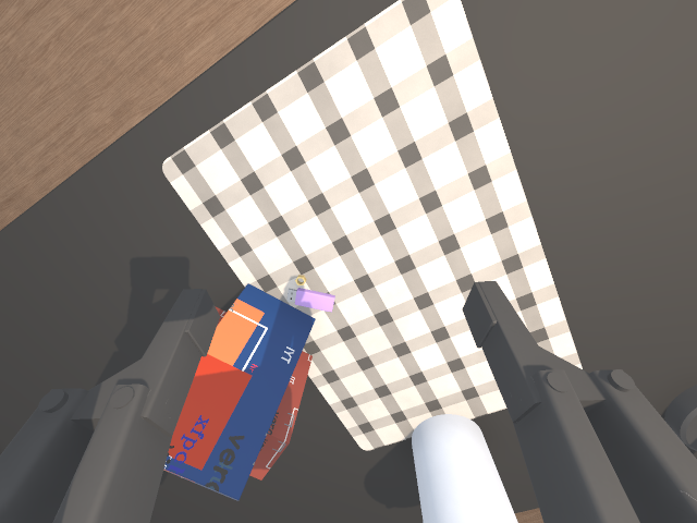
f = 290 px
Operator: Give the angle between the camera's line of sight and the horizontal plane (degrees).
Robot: 68 degrees
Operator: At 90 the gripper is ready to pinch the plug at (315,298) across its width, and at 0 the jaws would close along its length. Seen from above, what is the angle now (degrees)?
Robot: 12 degrees
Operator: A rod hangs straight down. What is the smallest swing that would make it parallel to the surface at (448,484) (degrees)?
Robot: 0 degrees
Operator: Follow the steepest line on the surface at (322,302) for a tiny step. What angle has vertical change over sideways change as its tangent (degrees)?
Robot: 2 degrees
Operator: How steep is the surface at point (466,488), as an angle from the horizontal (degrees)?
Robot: 90 degrees
